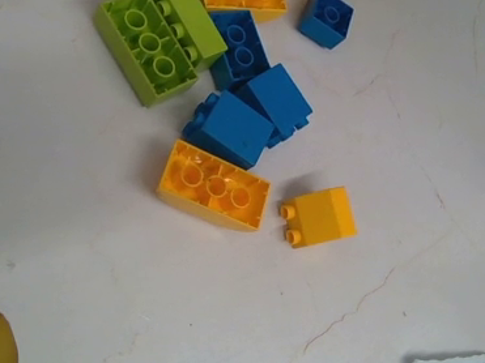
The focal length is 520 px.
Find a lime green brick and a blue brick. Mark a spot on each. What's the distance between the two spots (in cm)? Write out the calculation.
Lime green brick: pixel (136, 34), depth ≈ 30.3 cm
Blue brick: pixel (273, 94), depth ≈ 31.9 cm
Offset across the image ≈ 8.8 cm
Depth offset = 31.9 − 30.3 = 1.6 cm
Distance = √(offset across the image² + depth offset²) = √(8.8² + 1.6²) = 8.9 cm
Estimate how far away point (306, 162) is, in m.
0.356
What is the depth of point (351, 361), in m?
0.328
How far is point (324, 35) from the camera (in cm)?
37.8
